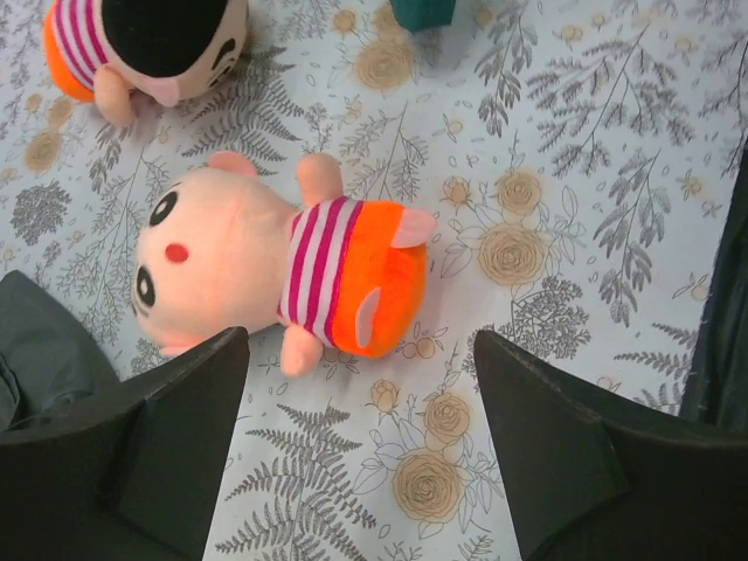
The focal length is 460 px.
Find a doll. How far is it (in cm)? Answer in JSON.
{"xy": [333, 269], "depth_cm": 23.2}
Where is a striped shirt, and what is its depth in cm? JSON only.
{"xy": [320, 230], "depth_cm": 23.8}
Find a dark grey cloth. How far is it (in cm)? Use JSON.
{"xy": [53, 362], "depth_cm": 33.9}
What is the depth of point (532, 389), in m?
0.101
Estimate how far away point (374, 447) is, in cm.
27.7
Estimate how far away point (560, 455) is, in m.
0.087
